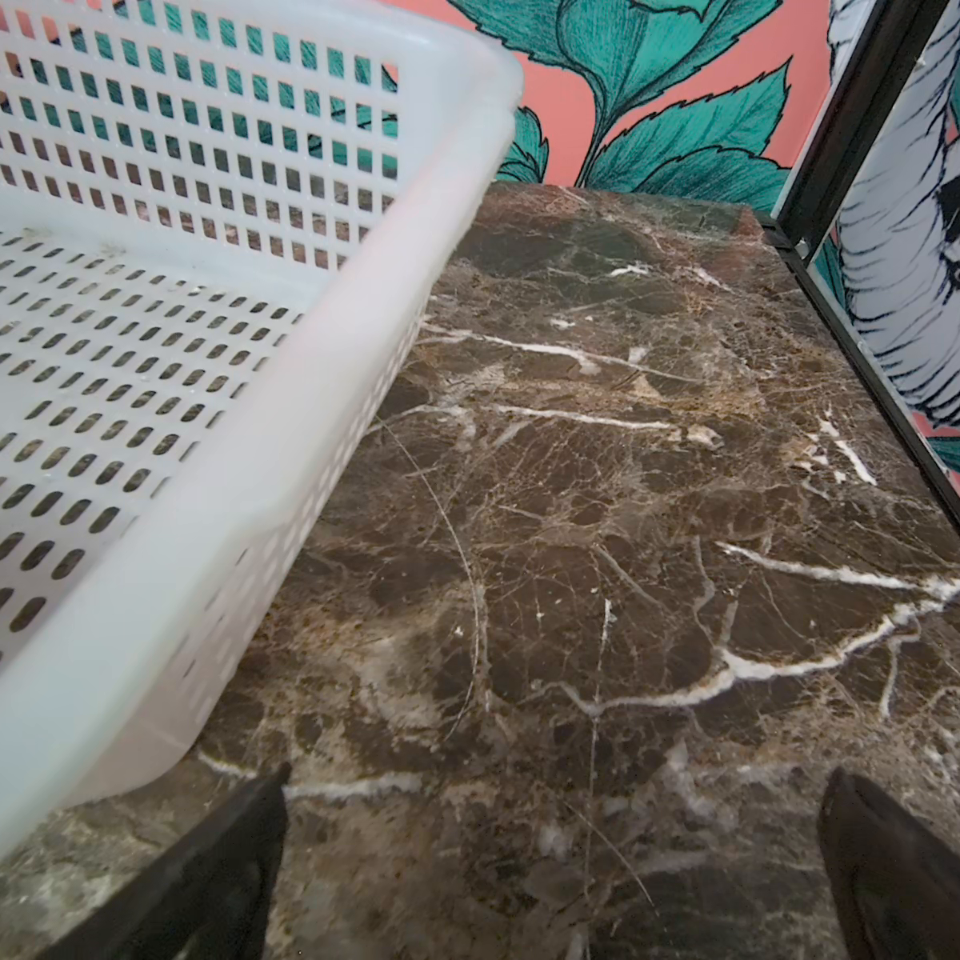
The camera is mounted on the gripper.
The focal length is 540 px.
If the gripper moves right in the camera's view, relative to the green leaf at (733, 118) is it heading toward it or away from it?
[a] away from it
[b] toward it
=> [b] toward it
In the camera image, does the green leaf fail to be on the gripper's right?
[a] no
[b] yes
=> [a] no
